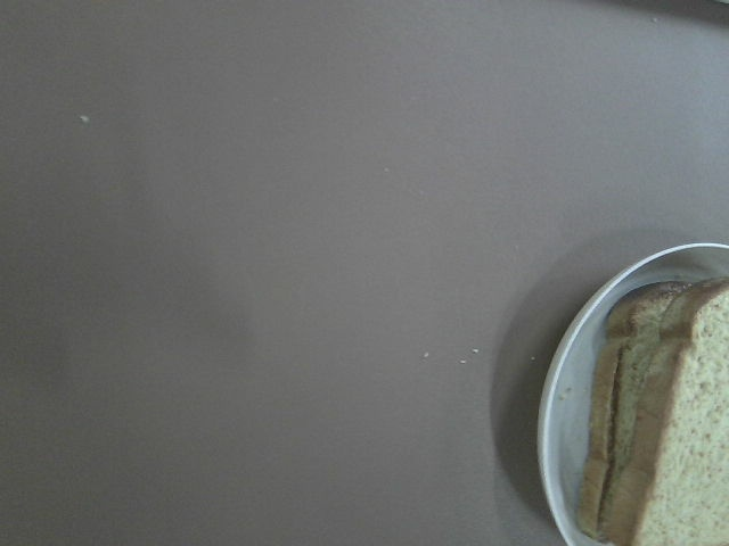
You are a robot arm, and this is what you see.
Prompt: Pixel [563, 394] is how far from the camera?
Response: 29.2 cm

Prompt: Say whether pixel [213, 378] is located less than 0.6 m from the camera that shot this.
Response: yes

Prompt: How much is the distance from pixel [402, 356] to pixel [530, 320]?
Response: 7.6 cm

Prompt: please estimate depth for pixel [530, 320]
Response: 29.3 cm

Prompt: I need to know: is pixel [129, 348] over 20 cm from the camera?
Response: yes

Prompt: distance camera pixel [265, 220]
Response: 25.4 cm

